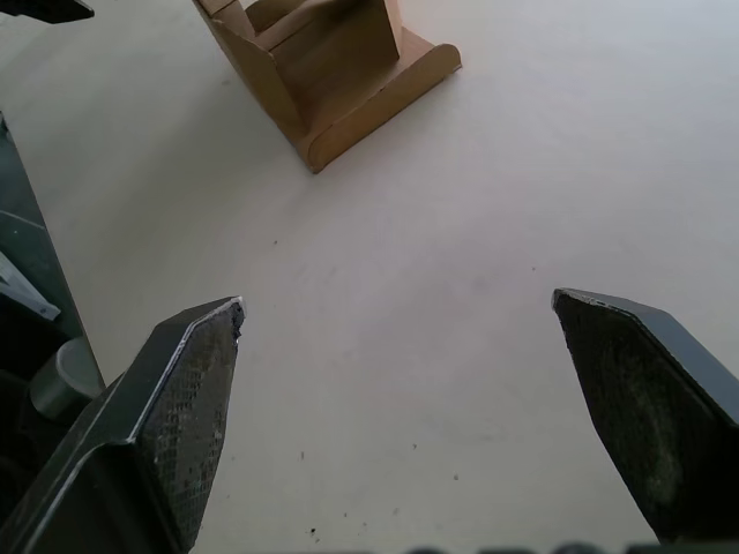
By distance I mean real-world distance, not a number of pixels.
Please estimate how far pixel (289, 173) lies from pixel (494, 410). Approx. 15.6 centimeters
Please estimate how far pixel (401, 263) lies from pixel (299, 451). Approx. 8.1 centimeters
Please estimate how far pixel (318, 261) lies from pixel (353, 215). Approx. 2.7 centimeters
Find the depth of pixel (405, 519). Approx. 13.7 centimeters
Tell me which of pixel (401, 263) and pixel (494, 410) sits nearer to the lens. Pixel (494, 410)
I'd like to know which is nearer the camera: pixel (318, 261) or pixel (299, 451). Pixel (299, 451)
how far away is pixel (353, 215) from the camera in this shot Approx. 20.7 centimeters
What's the depth of pixel (289, 173) in this frame? Approx. 23.4 centimeters
